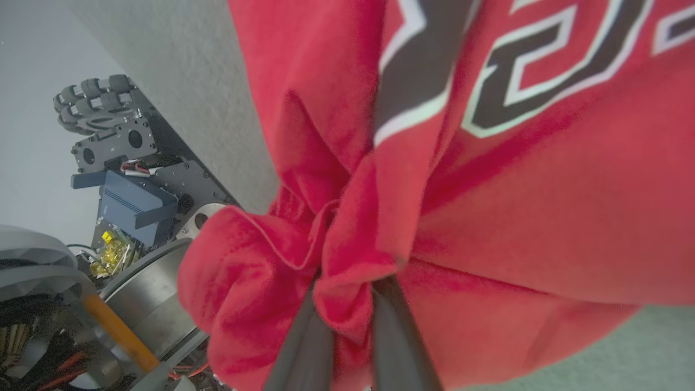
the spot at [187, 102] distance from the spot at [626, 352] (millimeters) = 213
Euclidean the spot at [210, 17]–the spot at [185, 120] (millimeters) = 55
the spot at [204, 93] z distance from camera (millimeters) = 125
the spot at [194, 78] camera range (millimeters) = 123
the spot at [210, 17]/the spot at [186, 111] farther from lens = spot at [186, 111]
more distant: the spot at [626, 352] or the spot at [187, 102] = spot at [187, 102]
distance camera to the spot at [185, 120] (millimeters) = 138
